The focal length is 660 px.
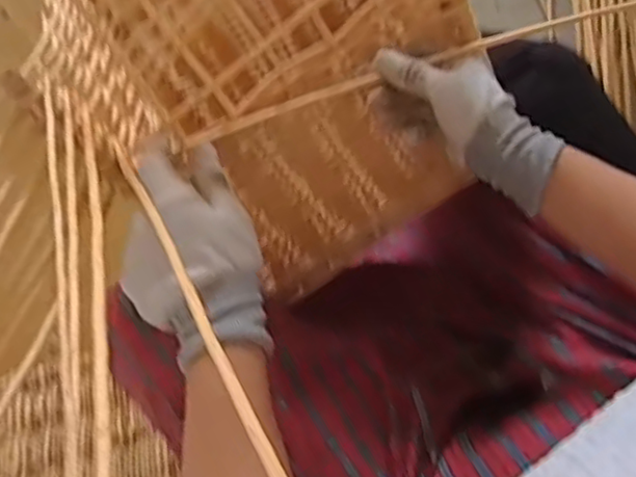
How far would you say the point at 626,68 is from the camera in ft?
3.062

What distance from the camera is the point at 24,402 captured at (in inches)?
38.68

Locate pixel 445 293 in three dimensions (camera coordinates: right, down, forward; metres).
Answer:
(0.160, 0.064, 0.824)

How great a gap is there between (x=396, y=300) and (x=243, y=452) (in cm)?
41.2

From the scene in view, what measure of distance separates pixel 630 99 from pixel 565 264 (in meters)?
0.490

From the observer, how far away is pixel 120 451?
957 mm

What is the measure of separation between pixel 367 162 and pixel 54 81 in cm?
27.0

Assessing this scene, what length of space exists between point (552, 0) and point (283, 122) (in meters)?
0.646

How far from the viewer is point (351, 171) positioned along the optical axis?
0.623 m

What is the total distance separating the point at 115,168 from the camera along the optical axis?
0.532 metres

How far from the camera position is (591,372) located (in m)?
0.542

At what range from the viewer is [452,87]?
47.5cm

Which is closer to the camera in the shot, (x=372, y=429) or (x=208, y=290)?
(x=208, y=290)

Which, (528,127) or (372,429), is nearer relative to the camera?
(528,127)

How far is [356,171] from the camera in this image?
62.6 cm

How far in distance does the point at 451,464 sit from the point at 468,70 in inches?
12.14

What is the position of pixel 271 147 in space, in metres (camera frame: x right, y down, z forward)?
(-0.038, -0.082, 0.580)

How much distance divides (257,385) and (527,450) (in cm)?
19.8

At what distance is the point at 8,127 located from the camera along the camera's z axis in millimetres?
469

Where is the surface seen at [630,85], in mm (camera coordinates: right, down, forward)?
(477, -231, 934)
